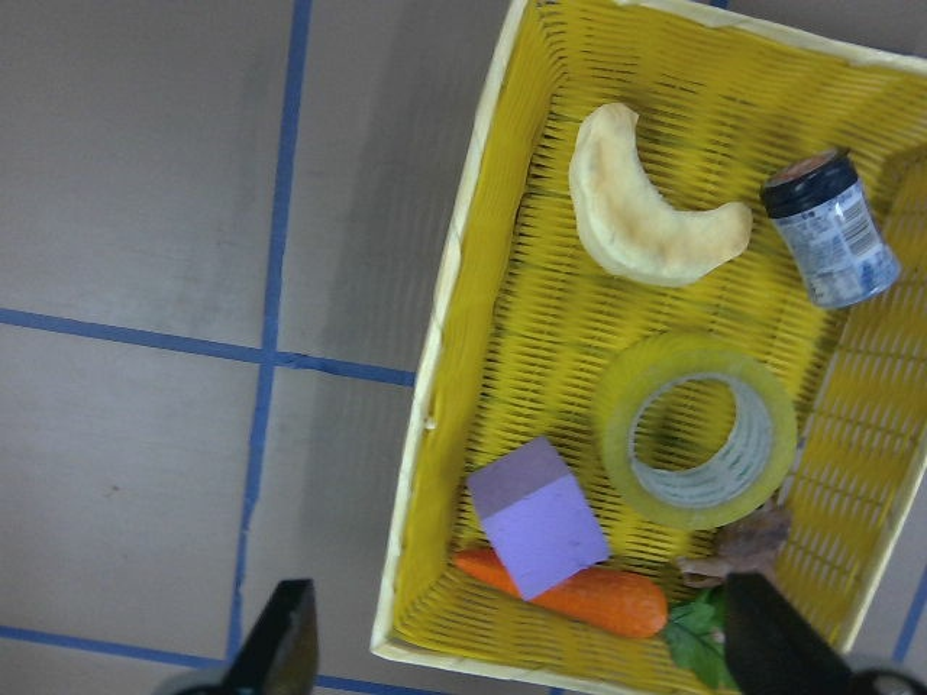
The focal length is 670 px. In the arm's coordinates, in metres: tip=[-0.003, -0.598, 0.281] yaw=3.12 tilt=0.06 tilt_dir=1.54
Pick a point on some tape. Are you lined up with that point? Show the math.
Tape: at (710, 495)
Spot straight below the gripper: (486, 366)
Error right in the picture ≈ 0.132 m
Error up in the picture ≈ -0.074 m
Picture right, in the arm's axes = (cos(yaw), sin(yaw)) = (cos(3.12), sin(3.12)) = (-1.000, 0.022)
Picture up, in the arm's axes = (-sin(yaw), cos(yaw)) = (-0.022, -1.000)
Move = error right × picture right + error up × picture up = 0.132 × (-1.000, 0.022) + (-0.074) × (-0.022, -1.000) = (-0.130, 0.077) m
Target = tip + move = (-0.003, -0.598) + (-0.130, 0.077) = (-0.133, -0.521) m
Distance to move = √((-0.130)² + 0.077²) = 0.151 m
Lined up (within 0.02 m)? 0.151 ≥ 0.02, so no
